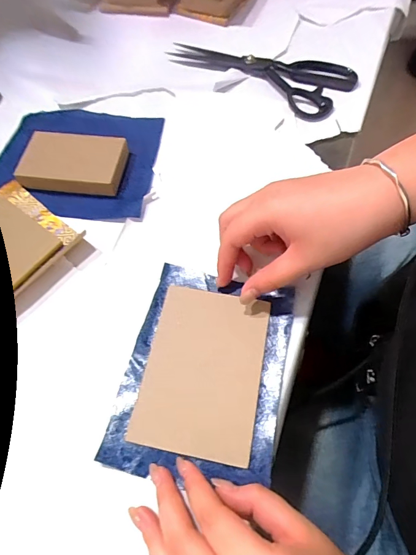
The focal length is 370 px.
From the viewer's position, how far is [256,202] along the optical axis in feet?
0.987

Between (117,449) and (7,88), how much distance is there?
46.4 centimetres

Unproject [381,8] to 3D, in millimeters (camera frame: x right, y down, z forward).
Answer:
(255, -396, 551)

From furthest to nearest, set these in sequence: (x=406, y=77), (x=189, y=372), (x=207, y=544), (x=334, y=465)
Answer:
(x=406, y=77)
(x=334, y=465)
(x=189, y=372)
(x=207, y=544)

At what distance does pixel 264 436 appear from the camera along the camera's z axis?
0.286m

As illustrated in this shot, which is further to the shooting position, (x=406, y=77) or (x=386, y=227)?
(x=406, y=77)

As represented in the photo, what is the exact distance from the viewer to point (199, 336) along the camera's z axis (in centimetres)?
32.2

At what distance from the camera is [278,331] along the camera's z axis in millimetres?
325

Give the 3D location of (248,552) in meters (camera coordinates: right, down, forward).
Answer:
(0.023, 0.157, 0.214)

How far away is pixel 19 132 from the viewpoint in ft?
1.519

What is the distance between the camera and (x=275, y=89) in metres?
0.467

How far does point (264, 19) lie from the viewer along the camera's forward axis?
0.549m

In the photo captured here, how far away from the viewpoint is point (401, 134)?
1.504m

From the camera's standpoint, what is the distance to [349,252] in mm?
283

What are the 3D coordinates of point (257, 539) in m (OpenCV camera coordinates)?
(0.029, 0.154, 0.221)

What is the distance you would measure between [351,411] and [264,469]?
8.25 inches

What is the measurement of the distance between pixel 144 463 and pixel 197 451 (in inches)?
1.60

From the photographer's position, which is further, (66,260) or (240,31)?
(240,31)

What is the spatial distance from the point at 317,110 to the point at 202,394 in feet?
1.172

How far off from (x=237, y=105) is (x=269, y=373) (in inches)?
12.93

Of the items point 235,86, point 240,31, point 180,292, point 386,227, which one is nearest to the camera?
point 386,227

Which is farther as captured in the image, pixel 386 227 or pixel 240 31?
pixel 240 31

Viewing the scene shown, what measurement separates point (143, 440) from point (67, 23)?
1.878 feet
